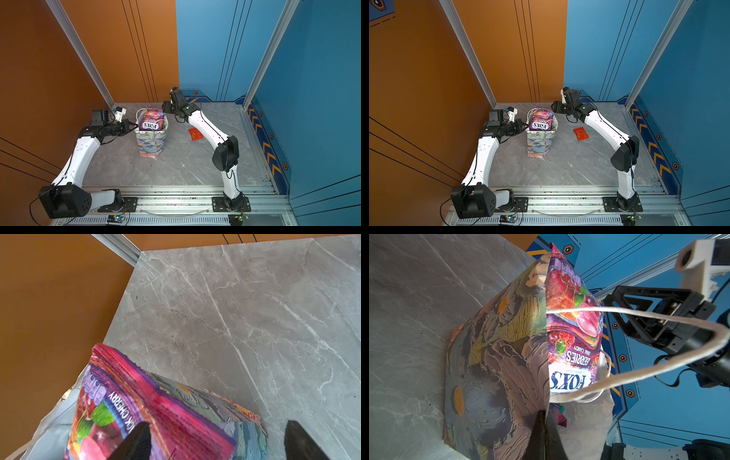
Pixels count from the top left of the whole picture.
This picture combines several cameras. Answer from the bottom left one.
Is the gap between the camera and the packet at (183,432) smaller than 7.5 centimetres? (Y/N) N
What is the depth value of pixel (319,240), in centimetres? Use a full sentence. The depth of pixel (319,240) is 34.3 centimetres.
Tell which is farther away: pixel (7,325) or pixel (278,297). Use a full sentence. Of pixel (7,325) and pixel (278,297), the camera is farther from pixel (7,325).
Can you tell how far pixel (291,321) is from the camera, in centimetres? Use a full sentence. The camera's distance to pixel (291,321) comes out to 34.5 centimetres.
depth from camera for pixel (159,455)
[centimetres] Use a full sentence. Pixel (159,455) sits 12.5 centimetres from the camera.
In this image, which is closer: pixel (352,364) or pixel (99,355)? Use a full sentence. Between pixel (352,364) and pixel (99,355), the one more in the foreground is pixel (99,355).
The packet at (183,432) from pixel (159,455), distance, in centimetres? Use a full sentence. Taking depth into account, the packet at (183,432) and pixel (159,455) are 1.6 centimetres apart.
